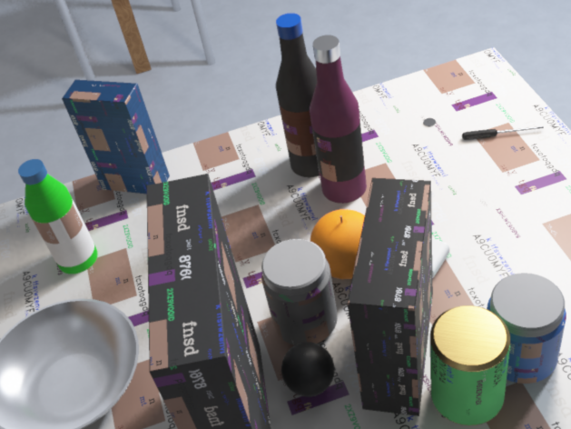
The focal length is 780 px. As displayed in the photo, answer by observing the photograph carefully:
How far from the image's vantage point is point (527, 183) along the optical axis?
1.007 meters

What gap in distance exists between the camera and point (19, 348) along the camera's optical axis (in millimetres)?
913

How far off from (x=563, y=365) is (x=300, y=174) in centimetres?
42.5

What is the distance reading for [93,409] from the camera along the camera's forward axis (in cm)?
86.3

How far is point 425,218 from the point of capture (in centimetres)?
74.2

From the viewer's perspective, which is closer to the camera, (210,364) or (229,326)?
(210,364)

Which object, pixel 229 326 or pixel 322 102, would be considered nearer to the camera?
pixel 229 326

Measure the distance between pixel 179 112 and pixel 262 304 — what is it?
1563 millimetres

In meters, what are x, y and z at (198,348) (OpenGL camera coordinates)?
(-0.063, -0.097, -0.569)

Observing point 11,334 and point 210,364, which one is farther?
point 11,334

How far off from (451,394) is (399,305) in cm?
13.8

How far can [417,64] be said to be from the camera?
2402 mm

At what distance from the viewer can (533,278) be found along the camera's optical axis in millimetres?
785

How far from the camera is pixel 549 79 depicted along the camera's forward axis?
2264 mm

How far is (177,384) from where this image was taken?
22.72 inches

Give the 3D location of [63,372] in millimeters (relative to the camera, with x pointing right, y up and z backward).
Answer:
(-255, -182, -905)

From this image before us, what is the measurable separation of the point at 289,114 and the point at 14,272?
41.4 centimetres
